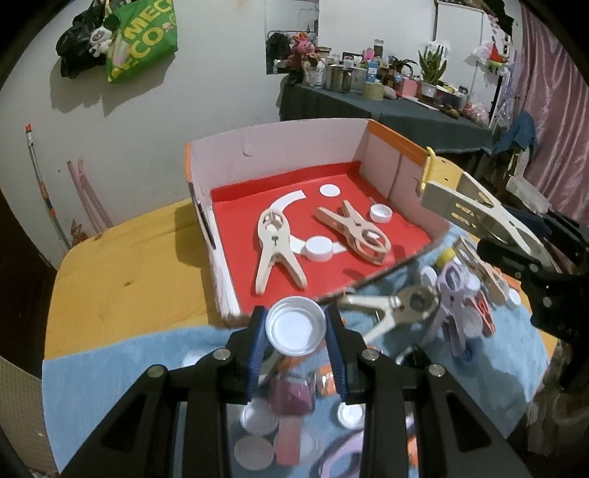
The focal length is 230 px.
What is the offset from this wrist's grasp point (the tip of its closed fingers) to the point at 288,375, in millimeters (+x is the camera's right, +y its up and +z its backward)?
(-5, -60, -30)

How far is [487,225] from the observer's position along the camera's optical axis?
0.396ft

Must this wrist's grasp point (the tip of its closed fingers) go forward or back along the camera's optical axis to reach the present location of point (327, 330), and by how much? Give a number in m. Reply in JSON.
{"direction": "back", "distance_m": 0.022}

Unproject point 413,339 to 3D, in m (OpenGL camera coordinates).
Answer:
(0.119, -0.084, -0.194)

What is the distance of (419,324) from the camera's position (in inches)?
7.96

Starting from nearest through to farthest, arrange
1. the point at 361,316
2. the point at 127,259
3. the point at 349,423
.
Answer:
1. the point at 349,423
2. the point at 361,316
3. the point at 127,259

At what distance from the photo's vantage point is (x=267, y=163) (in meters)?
0.306

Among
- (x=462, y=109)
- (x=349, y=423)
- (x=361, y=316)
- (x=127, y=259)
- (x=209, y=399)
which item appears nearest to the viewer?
(x=209, y=399)

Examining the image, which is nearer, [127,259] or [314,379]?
[314,379]

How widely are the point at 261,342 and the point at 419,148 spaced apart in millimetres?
285

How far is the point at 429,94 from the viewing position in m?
0.877

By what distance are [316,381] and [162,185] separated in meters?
1.259

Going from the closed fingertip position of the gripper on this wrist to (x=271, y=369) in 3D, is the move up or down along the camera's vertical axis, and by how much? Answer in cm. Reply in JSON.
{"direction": "down", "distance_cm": 5.2}

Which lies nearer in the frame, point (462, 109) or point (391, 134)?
point (391, 134)

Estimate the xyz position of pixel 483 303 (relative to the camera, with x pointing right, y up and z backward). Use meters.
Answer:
(0.235, -0.060, -0.204)

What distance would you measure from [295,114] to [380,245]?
1.006m

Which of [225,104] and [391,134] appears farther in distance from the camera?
[225,104]

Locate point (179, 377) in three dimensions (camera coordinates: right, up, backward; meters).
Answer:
(-0.044, -0.046, -0.068)

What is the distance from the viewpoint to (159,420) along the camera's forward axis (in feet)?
0.150

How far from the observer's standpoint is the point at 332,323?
102mm

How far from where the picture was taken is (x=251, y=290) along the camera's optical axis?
0.231 metres

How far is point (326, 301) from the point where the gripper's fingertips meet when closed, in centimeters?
7.2

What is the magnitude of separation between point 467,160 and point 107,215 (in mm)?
2282

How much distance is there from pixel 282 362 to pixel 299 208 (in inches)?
8.48

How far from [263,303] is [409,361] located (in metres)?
0.151

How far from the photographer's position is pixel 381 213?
292 mm

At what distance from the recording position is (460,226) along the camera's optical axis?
139mm
